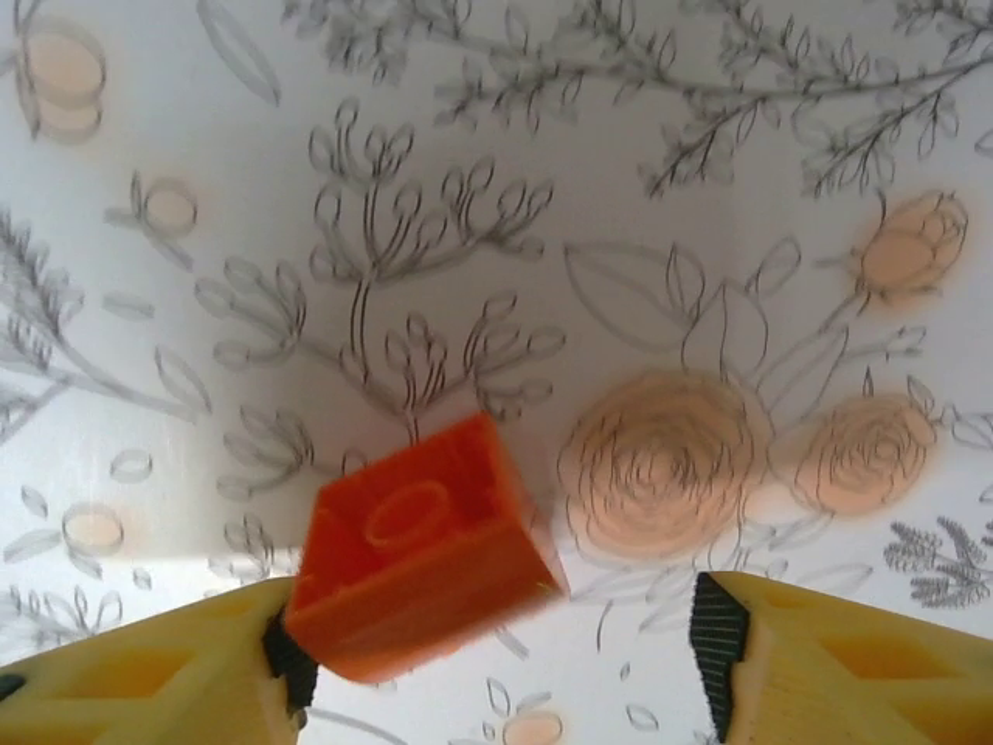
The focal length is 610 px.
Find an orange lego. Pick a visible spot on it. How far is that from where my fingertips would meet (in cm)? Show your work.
Where the fingertips would meet: at (508, 602), depth ≈ 9.3 cm
Orange lego: at (421, 544), depth ≈ 7.6 cm
Forward = object depth - fingertip depth = 7.6 - 9.3 = -1.7 cm
Right of the fingertips ≈ -1.1 cm
Down from the fingertips ≈ -1.4 cm
Total distance = sqrt(forward^2 + right^2 + down^2) = sqrt((-1.7)^2 + (-1.1)^2 + (-1.4)^2) = 2.5 cm
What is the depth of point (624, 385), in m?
0.103
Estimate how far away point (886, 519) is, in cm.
12.1
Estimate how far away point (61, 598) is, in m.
0.102
